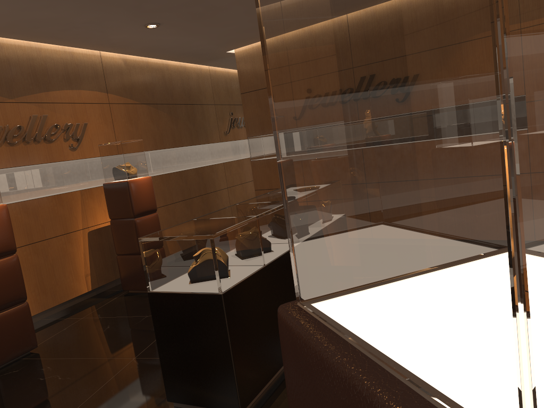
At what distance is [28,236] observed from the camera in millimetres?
5575

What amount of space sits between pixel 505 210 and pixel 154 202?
6317mm

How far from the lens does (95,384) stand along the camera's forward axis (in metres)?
3.81

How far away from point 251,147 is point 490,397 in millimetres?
7875

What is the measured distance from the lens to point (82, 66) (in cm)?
644

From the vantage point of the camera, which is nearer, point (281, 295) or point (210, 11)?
point (281, 295)

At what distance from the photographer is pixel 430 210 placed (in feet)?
1.16

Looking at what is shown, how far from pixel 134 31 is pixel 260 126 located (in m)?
2.68

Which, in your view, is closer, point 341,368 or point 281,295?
point 341,368

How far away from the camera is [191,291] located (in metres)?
3.01

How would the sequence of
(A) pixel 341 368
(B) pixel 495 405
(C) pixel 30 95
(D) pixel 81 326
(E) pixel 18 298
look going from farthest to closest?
(C) pixel 30 95
(D) pixel 81 326
(E) pixel 18 298
(A) pixel 341 368
(B) pixel 495 405

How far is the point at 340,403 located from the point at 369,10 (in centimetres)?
38

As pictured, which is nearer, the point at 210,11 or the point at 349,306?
the point at 349,306

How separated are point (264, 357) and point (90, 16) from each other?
157 inches

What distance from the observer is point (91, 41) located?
6.02 m

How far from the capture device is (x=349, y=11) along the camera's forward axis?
1.34ft

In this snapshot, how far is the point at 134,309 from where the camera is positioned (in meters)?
5.59

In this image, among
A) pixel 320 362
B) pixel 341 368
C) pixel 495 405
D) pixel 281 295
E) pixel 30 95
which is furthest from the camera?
pixel 30 95

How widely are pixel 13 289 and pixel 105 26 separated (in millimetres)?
3089

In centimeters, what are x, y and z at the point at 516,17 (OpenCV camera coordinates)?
(14, -11, 27)

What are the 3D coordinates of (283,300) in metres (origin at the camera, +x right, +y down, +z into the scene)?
(0.09, 0.75, 3.64)

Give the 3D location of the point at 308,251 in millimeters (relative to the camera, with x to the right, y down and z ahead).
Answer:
(46, 60, 598)

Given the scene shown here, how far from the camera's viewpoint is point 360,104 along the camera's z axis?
1.37 feet
